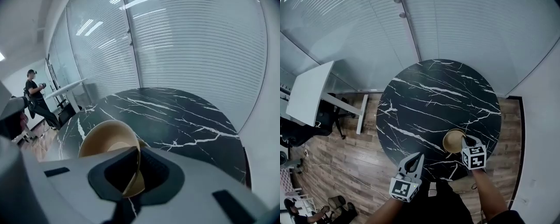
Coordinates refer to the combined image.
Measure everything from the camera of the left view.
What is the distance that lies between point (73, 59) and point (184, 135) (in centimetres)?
174.8

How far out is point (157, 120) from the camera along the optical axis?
0.280m

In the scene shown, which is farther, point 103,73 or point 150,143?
point 103,73

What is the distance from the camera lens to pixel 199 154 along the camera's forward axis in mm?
152

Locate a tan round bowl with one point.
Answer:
(102, 136)

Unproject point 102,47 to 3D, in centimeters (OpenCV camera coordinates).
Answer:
(-38.8, -67.2, 61.4)

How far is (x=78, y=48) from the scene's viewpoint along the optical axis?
0.736 metres

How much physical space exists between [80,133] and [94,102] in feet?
1.020

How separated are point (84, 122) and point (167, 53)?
0.677 m

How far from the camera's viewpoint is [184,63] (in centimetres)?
44.2

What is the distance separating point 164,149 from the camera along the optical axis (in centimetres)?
18.7

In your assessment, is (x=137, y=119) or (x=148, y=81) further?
(x=148, y=81)

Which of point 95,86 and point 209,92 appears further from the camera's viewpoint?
point 95,86

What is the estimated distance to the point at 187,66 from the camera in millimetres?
444

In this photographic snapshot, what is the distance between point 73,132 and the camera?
0.285 metres

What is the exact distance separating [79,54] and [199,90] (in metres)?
1.533

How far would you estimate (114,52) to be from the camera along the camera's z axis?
0.601 metres

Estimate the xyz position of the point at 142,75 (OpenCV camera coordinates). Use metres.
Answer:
(0.026, -0.325, 0.637)
